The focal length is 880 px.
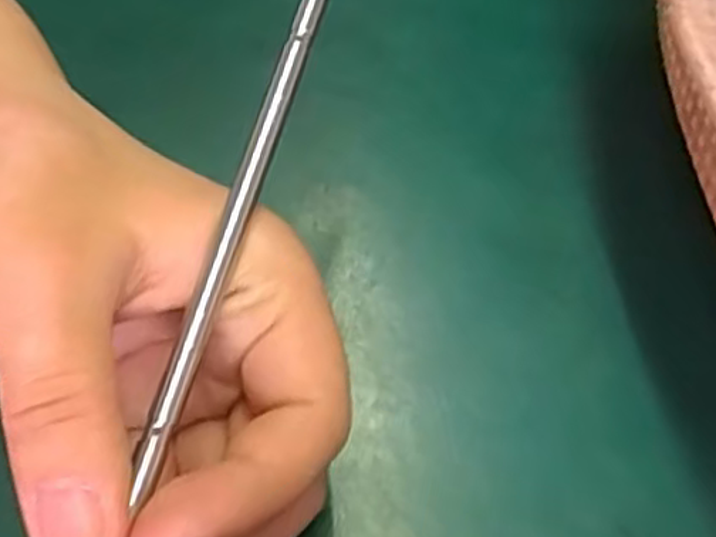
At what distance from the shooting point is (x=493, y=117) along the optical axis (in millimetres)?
278

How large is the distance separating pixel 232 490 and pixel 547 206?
0.467 ft

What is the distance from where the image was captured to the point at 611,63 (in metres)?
0.282

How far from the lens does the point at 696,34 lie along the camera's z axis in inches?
7.45

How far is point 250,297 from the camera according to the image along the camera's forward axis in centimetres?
17.6

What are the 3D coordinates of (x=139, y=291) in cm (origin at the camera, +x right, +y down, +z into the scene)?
(-4.3, 0.4, 17.3)

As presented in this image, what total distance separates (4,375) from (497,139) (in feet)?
0.566

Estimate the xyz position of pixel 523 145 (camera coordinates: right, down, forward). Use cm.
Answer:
(5.1, -3.9, 27.3)

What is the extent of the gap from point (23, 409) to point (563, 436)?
0.437ft

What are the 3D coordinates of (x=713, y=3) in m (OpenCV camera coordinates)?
(0.078, -0.059, 0.193)

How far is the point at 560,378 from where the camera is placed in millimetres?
234

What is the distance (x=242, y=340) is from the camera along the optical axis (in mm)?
176

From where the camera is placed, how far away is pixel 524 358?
9.32 inches

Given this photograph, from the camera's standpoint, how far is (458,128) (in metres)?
0.276

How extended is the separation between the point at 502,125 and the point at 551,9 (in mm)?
51

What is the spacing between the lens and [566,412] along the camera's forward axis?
0.751 ft
